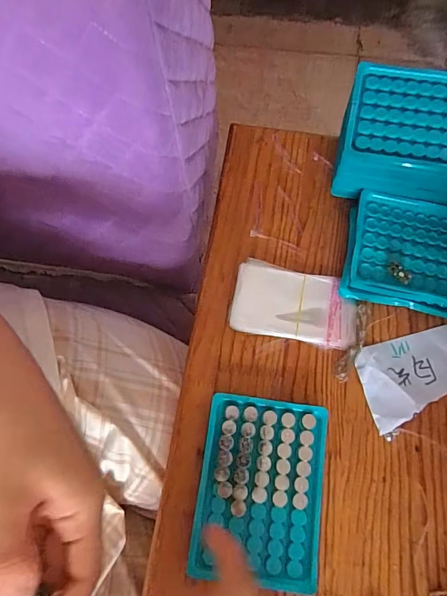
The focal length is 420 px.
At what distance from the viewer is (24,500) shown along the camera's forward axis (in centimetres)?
19.9

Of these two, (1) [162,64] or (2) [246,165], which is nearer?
(1) [162,64]

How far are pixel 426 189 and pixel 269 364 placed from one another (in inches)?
8.14

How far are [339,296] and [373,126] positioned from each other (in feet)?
0.484

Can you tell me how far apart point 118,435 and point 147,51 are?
0.284 m

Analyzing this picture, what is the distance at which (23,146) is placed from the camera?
32.2cm

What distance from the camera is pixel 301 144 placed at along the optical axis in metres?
0.427

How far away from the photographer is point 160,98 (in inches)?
11.24

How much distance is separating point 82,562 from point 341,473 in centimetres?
20.8

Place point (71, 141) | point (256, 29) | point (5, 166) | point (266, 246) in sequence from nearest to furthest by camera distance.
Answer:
1. point (71, 141)
2. point (5, 166)
3. point (266, 246)
4. point (256, 29)

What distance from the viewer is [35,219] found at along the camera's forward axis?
1.345 feet

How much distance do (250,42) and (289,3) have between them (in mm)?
154

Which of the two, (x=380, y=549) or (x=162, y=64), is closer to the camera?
(x=162, y=64)

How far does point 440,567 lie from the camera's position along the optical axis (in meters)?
0.311

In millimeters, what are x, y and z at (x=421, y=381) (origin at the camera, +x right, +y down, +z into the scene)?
(170, 71, 350)

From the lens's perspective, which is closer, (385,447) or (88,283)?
(385,447)

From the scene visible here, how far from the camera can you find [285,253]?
15.44 inches

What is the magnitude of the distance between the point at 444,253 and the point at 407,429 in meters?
0.158

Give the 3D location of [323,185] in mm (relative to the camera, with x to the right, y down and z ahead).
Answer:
(101, -113, 414)

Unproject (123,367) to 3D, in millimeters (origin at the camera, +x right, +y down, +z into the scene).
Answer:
(-89, 63, 381)

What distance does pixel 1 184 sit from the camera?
1.196ft

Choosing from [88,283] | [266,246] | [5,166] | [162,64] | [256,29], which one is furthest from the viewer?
[256,29]

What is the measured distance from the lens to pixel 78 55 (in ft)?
0.818
